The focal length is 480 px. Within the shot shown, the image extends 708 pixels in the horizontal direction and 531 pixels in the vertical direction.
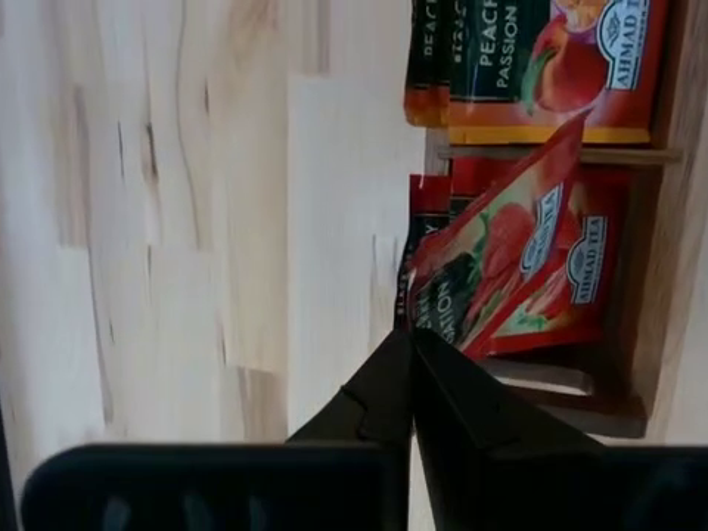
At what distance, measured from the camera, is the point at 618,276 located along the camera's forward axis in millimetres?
164

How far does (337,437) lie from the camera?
0.06 m

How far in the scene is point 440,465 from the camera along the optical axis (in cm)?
7.8

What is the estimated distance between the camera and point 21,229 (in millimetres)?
299

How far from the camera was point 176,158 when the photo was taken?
0.25 meters

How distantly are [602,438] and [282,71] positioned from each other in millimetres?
197

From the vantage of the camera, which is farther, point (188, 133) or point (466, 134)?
point (188, 133)

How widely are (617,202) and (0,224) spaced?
1.126 feet

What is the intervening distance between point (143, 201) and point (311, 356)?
0.12 meters

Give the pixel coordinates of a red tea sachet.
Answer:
(493, 244)

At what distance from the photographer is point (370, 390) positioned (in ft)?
0.24

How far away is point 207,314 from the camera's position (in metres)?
0.26

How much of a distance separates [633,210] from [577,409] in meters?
0.07

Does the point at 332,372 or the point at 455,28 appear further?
the point at 332,372

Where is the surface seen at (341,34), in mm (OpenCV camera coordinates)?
(-5, -100, 208)

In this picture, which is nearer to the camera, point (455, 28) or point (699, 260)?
point (455, 28)

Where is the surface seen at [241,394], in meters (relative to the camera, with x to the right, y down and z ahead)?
(-0.062, 0.071, 0.264)

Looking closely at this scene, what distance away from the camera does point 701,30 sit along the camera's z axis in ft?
0.41
